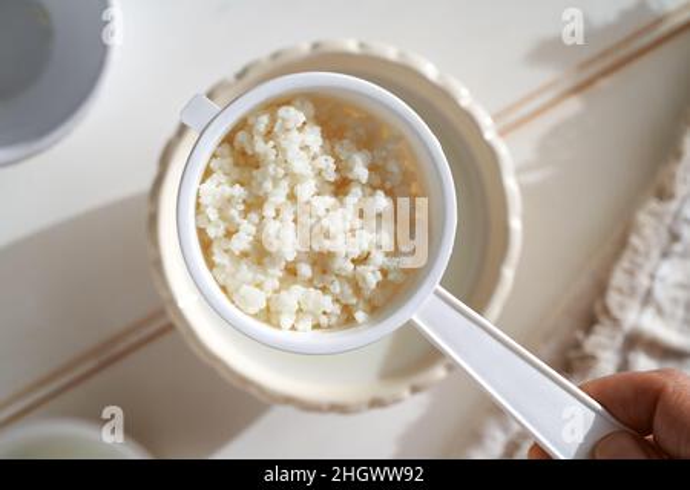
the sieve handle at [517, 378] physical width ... 0.019 metres
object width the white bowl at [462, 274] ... 0.133 metres
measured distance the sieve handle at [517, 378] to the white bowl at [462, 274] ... 0.066 metres
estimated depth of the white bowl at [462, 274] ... 0.447 metres
